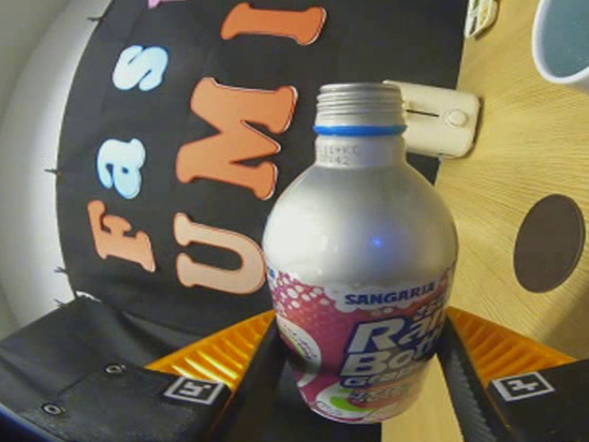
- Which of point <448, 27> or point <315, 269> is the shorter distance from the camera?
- Point <315, 269>
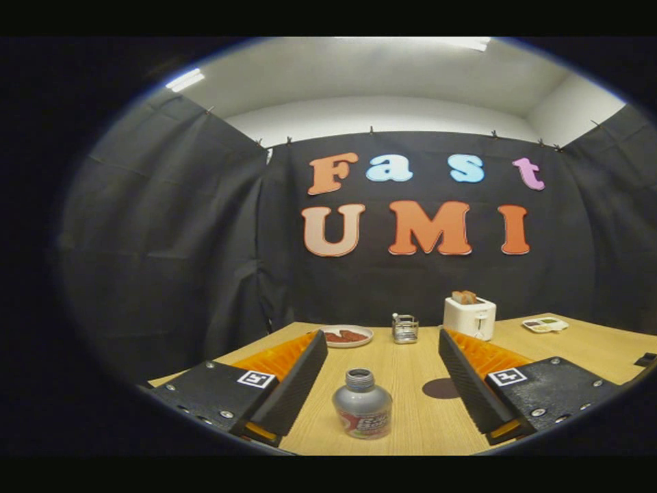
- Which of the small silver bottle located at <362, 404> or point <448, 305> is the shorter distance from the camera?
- The small silver bottle located at <362, 404>
